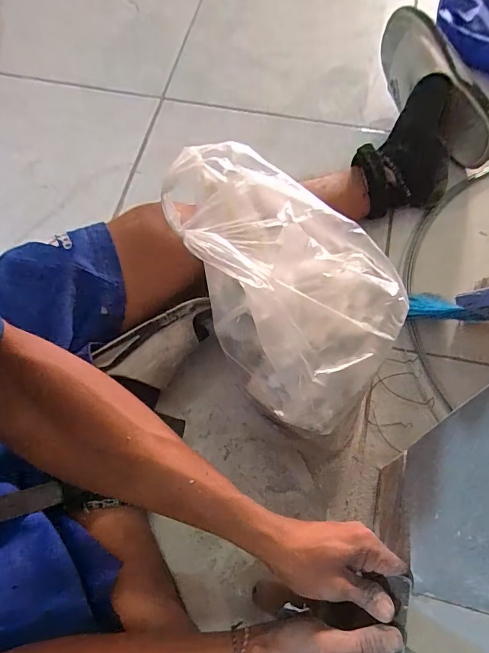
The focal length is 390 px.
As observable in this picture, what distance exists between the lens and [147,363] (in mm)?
447

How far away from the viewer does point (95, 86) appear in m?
0.843

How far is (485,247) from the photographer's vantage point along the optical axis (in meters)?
0.607

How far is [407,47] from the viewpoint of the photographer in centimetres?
67.5

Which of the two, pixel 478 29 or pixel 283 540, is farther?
pixel 478 29

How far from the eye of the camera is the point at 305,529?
269mm

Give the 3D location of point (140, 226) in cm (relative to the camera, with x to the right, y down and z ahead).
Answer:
(-11.8, -9.6, 52.0)

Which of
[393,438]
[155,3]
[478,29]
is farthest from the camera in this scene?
[155,3]

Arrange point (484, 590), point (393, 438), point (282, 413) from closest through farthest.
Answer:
point (484, 590) < point (282, 413) < point (393, 438)

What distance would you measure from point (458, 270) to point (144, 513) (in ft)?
1.753

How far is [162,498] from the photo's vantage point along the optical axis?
0.880ft

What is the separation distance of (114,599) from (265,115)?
2.543ft

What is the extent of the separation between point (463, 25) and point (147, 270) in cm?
73.8

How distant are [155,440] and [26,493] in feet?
0.611

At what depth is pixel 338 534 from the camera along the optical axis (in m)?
0.265

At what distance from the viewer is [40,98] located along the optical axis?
2.745 ft

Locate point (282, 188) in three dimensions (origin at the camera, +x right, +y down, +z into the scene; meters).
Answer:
(0.040, -0.119, 0.442)

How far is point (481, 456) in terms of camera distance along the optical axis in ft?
0.692

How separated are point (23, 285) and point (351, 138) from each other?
596 millimetres

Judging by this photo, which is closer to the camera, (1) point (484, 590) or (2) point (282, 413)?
(1) point (484, 590)

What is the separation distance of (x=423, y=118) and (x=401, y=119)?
31 millimetres

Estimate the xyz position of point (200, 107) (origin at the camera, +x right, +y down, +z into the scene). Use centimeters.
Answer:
(-6.8, -32.9, 79.8)

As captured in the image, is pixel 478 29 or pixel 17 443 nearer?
pixel 17 443
